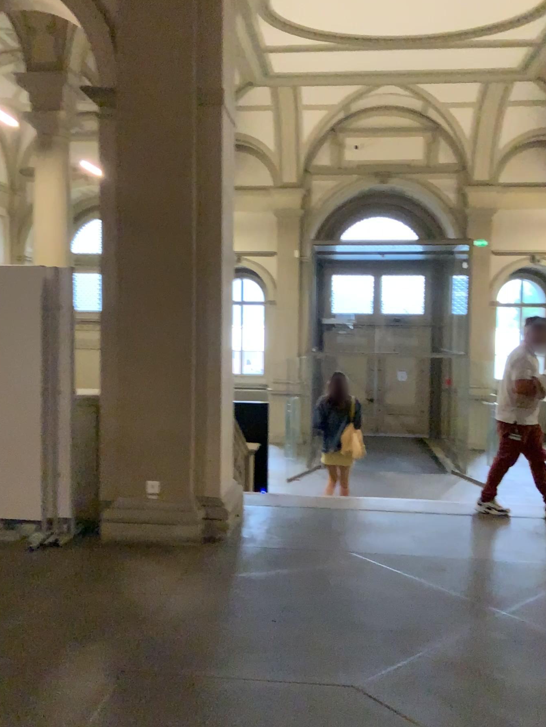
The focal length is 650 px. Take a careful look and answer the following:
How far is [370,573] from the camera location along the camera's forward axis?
3978 mm

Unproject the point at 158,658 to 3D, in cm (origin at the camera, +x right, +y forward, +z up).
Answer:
(-52, 298, -135)

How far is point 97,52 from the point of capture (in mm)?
4551

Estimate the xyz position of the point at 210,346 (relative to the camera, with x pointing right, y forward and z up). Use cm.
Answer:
(-46, 468, 12)

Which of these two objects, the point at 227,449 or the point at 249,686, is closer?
the point at 249,686

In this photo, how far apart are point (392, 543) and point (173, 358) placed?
200 cm

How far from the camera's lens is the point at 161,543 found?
4480 millimetres

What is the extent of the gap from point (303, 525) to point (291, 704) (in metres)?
2.25

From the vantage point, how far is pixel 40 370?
458cm

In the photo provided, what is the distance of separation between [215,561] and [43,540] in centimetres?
125

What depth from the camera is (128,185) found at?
4.53 metres

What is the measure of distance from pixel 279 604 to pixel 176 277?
2278 millimetres

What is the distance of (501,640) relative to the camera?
3.16 meters

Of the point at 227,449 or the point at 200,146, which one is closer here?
the point at 200,146

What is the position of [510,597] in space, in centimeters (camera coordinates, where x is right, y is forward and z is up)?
(133, 363, -132)

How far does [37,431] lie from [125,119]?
2.28m

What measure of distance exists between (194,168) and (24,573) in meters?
2.89

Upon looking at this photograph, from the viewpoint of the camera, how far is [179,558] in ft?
13.9

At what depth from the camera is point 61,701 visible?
2.65 meters

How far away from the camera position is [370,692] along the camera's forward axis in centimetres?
274
